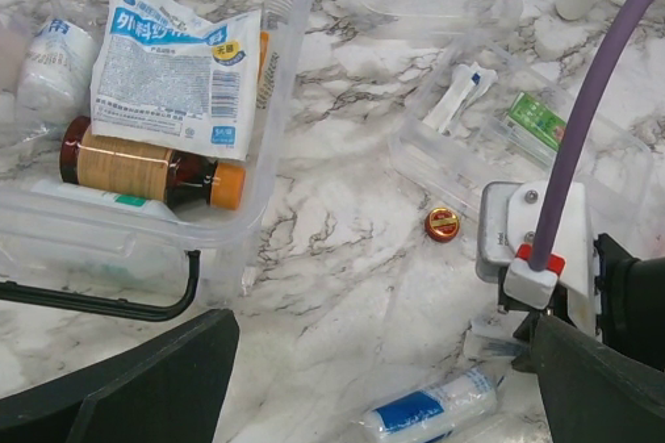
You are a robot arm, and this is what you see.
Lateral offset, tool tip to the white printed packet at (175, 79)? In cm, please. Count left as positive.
12.9

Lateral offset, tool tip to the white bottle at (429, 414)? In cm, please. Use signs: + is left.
-2.3

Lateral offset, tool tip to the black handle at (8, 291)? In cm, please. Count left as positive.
17.2

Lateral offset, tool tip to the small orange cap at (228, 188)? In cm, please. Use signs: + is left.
10.1

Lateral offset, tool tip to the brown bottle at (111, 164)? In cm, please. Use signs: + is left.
16.1

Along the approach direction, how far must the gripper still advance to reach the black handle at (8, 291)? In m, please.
0.057

